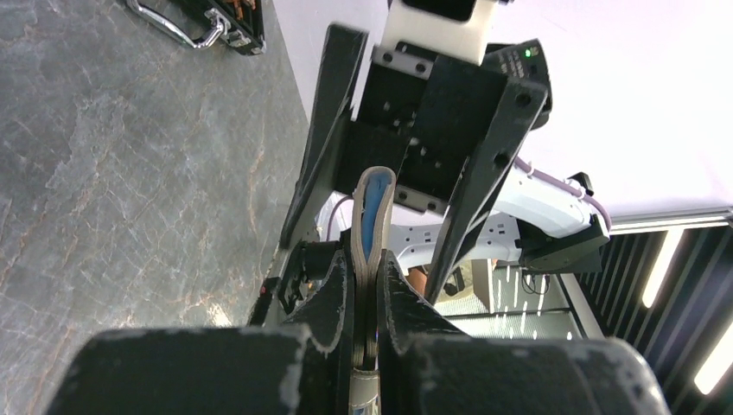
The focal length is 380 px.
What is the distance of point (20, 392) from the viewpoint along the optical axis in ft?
0.64

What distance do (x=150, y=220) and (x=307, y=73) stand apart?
0.49 metres

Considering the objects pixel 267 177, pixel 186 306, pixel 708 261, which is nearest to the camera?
pixel 186 306

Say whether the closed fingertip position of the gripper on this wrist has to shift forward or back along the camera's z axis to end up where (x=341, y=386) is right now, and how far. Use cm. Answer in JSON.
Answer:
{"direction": "back", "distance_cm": 9.7}

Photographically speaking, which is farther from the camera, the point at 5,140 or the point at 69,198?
the point at 69,198

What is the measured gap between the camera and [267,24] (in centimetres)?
58.5

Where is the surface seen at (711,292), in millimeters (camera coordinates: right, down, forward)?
(2110, 519, 2309)

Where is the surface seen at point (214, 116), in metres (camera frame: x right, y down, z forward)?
(-0.173, -0.102, 0.409)

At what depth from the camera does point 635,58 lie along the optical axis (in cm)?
66.5

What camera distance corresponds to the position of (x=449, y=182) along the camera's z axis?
23.6 cm

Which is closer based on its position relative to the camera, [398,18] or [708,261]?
[398,18]

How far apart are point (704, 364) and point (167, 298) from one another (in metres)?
3.19

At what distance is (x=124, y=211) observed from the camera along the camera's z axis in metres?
0.27

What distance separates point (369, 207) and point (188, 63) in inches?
12.53

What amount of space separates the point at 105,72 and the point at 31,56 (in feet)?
0.17

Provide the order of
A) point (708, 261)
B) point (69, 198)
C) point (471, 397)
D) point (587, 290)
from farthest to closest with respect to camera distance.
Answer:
1. point (587, 290)
2. point (708, 261)
3. point (69, 198)
4. point (471, 397)

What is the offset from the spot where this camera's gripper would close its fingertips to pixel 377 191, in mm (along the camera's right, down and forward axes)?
(4, -26, 6)

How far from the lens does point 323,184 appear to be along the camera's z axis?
0.664ft

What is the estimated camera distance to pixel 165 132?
0.33m

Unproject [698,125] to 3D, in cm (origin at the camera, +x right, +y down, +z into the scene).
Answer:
(64.2, -16.4, 73.0)

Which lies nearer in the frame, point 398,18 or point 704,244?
point 398,18

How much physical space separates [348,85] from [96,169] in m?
0.19

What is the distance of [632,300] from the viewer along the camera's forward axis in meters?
3.03

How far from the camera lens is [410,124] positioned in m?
0.23

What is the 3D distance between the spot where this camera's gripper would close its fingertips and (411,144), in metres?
0.10

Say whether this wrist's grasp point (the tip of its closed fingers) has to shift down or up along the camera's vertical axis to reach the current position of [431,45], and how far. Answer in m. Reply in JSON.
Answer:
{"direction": "up", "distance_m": 0.110}

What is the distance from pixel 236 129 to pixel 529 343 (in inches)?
18.64
